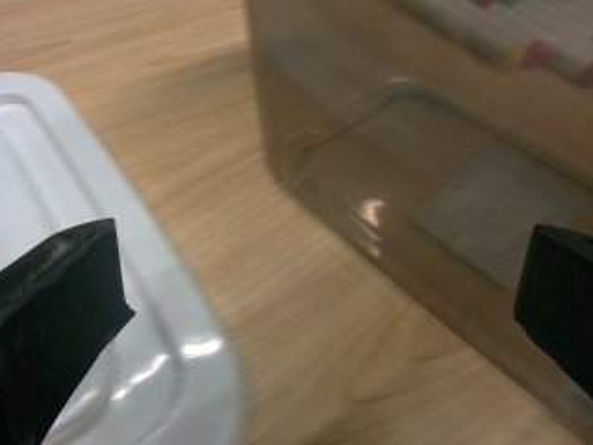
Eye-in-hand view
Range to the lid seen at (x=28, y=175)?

Approx. 19.1cm.

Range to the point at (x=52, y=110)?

Approx. 21.5cm.

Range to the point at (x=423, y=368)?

Approx. 14.9cm.

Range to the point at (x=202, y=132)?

Approx. 21.5cm.

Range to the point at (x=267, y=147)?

Approx. 21.1cm.

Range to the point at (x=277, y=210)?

Approx. 18.7cm.

